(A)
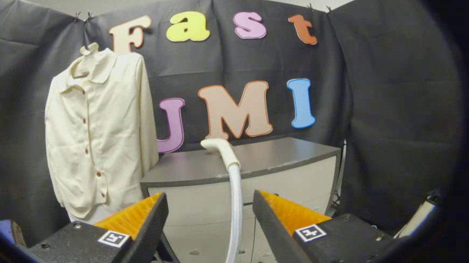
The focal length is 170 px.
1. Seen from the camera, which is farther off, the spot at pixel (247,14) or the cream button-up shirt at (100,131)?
the spot at pixel (247,14)
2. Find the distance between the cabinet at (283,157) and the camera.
0.463 meters
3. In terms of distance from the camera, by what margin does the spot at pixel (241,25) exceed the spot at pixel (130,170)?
0.403 meters
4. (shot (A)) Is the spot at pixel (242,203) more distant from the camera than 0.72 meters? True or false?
false
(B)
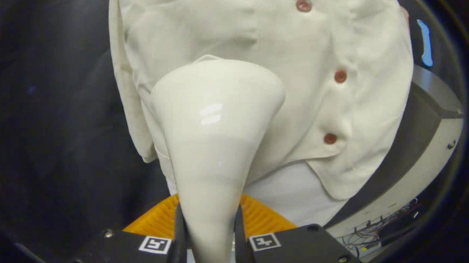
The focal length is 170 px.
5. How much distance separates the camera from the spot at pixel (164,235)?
0.071 meters
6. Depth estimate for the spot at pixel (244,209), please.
0.107 meters
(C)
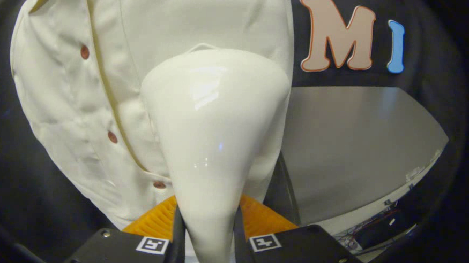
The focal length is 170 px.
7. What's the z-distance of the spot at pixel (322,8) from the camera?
0.283 meters
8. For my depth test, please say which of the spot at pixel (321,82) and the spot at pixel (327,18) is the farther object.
the spot at pixel (321,82)
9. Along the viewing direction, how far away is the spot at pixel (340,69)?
0.422 meters
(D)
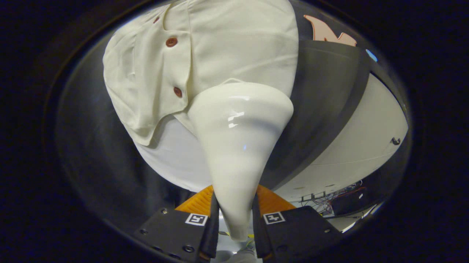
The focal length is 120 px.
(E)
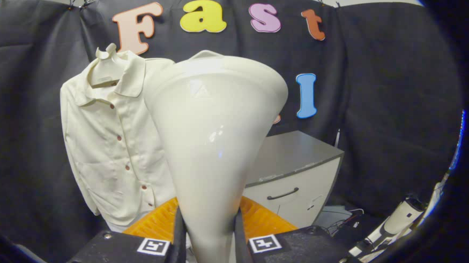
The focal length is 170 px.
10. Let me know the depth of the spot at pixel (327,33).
0.694 meters
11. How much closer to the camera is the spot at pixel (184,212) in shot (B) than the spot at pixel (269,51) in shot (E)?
0.562 meters
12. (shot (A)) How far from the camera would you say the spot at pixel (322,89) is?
0.929 meters
